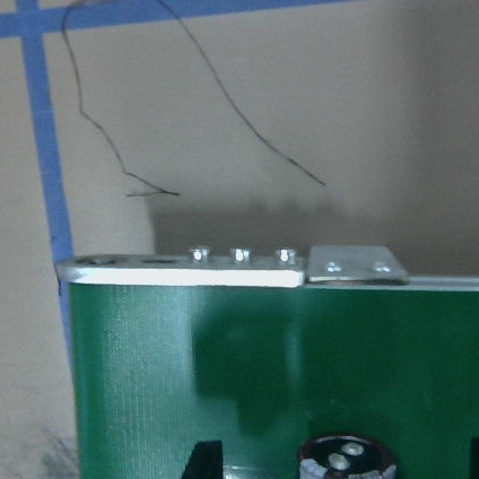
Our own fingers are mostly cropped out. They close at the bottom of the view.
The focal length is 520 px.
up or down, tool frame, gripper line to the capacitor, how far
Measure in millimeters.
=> Down by 4 mm.
